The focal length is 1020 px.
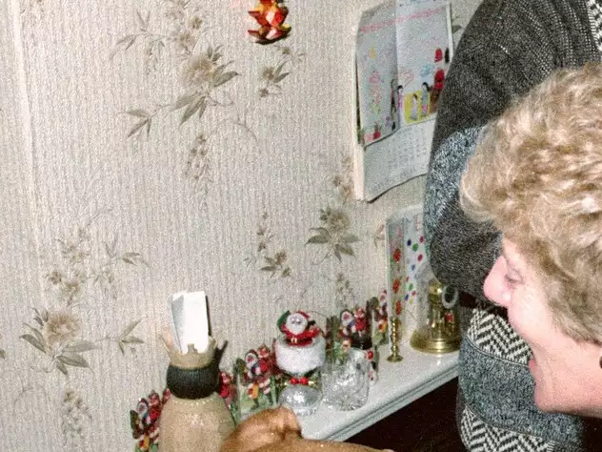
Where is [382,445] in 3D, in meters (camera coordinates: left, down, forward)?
(-0.19, 0.49, 2.32)

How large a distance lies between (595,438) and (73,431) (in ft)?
3.11

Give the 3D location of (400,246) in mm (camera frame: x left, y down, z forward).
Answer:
(-245, 50, 2500)

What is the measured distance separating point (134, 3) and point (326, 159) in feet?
2.00

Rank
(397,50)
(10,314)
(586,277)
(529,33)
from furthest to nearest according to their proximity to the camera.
1. (397,50)
2. (10,314)
3. (529,33)
4. (586,277)

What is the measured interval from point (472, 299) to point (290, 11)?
2.34ft

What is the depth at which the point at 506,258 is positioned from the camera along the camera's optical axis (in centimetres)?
117

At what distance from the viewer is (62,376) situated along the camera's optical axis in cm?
193

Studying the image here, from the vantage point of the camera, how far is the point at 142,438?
6.75ft

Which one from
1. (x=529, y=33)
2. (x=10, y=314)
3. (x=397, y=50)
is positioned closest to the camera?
(x=529, y=33)

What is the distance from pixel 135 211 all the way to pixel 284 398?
1.75 ft

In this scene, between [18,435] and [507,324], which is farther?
[18,435]

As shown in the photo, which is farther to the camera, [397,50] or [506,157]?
[397,50]

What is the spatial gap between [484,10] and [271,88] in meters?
0.58

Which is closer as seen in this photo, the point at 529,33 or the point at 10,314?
the point at 529,33

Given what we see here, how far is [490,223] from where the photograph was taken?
1.34 m

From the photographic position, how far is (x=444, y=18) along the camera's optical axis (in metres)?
2.50

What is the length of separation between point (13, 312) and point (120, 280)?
0.19 metres

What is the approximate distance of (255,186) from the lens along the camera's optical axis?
84.7 inches

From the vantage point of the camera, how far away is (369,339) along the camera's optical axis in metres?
2.40

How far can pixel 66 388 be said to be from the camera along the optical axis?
1.94m

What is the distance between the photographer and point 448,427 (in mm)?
2478

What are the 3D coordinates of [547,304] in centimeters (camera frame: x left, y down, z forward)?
(-27, 9, 112)
